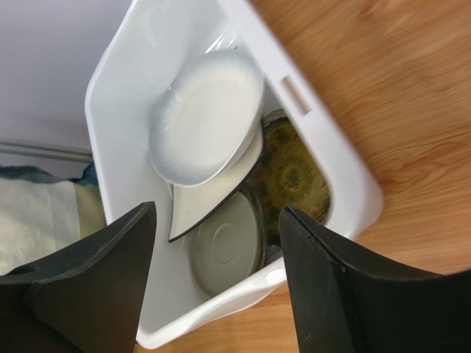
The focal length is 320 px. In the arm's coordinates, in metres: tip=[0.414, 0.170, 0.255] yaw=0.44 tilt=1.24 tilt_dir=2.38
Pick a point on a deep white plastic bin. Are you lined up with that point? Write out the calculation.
Deep white plastic bin: pixel (346, 158)
Going straight down, the gripper lands at: (396, 223)
Gap right in the picture ≈ 0.023 m (measured parallel to the ground, though from here the point appears left of the landing spot)
Gap up in the picture ≈ 0.037 m
Picture right, in the arm's axes = (cos(yaw), sin(yaw)) = (cos(0.44), sin(0.44)) = (0.905, 0.426)
Picture up, in the arm's axes = (-sin(yaw), cos(yaw)) = (-0.426, 0.905)
Move = gap right · picture right + gap up · picture up = 0.023 · (0.905, 0.426) + 0.037 · (-0.426, 0.905) = (0.005, 0.043) m
Target = tip + move = (0.414, 0.170) + (0.005, 0.043) = (0.419, 0.213) m
Distance to move = √(0.005² + 0.043²) = 0.043 m
Lined up (within 0.02 m)? 0.043 ≥ 0.02, so no
